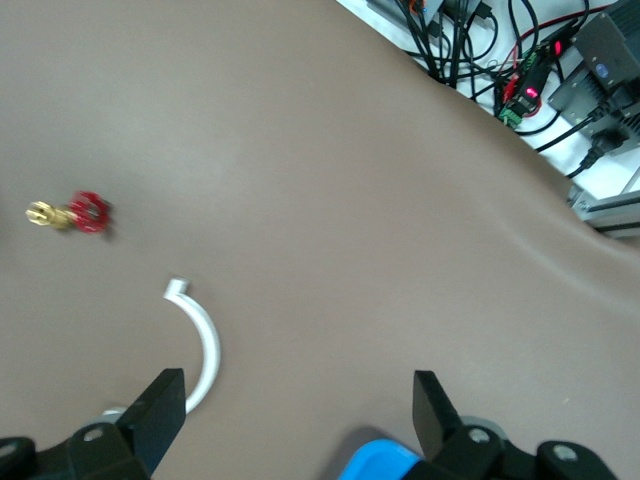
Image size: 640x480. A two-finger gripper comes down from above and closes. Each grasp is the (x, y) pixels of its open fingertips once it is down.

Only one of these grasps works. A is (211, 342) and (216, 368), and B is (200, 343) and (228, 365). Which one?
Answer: B

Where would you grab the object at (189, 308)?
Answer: [[199, 338], [225, 332]]

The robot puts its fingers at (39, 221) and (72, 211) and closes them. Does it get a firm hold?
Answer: No

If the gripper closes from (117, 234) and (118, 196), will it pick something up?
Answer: No

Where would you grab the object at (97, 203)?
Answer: [[68, 199], [69, 232]]

